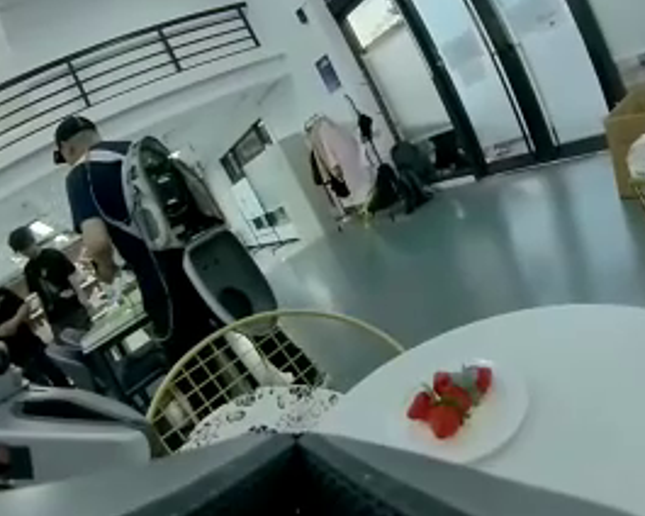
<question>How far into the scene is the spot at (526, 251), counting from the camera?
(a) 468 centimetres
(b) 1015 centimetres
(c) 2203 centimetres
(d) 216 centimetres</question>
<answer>(d)</answer>
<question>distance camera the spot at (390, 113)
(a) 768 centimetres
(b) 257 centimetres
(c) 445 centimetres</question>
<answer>(c)</answer>
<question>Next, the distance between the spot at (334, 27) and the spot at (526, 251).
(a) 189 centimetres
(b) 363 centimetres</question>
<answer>(b)</answer>
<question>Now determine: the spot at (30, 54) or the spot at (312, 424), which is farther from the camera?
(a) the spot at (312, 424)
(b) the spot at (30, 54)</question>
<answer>(b)</answer>
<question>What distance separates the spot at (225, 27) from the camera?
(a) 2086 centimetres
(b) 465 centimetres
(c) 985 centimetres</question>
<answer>(b)</answer>
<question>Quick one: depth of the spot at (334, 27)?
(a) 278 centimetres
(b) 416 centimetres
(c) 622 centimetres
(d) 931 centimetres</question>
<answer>(b)</answer>
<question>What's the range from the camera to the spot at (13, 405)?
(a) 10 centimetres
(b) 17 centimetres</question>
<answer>(b)</answer>
